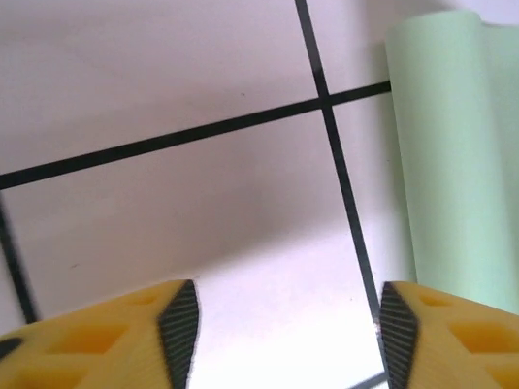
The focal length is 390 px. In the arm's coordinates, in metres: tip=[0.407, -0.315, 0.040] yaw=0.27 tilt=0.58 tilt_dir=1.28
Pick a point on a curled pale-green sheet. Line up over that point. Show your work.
Curled pale-green sheet: pixel (489, 194)
Going straight down, the gripper lands at: (257, 267)
Gap right in the picture ≈ 0.082 m
Gap up in the picture ≈ 0.022 m
Picture right, in the arm's axes = (cos(yaw), sin(yaw)) = (cos(0.27), sin(0.27)) = (0.964, 0.267)
Picture up, in the arm's axes = (-sin(yaw), cos(yaw)) = (-0.267, 0.964)
Move = gap right · picture right + gap up · picture up = 0.082 · (0.964, 0.267) + 0.022 · (-0.267, 0.964) = (0.073, 0.043) m
Goal = tip + move = (0.407, -0.315) + (0.073, 0.043) = (0.480, -0.272) m
Length of the move = √(0.073² + 0.043²) = 0.085 m
Already lined up (within 0.02 m)? 0.085 ≥ 0.02, so no
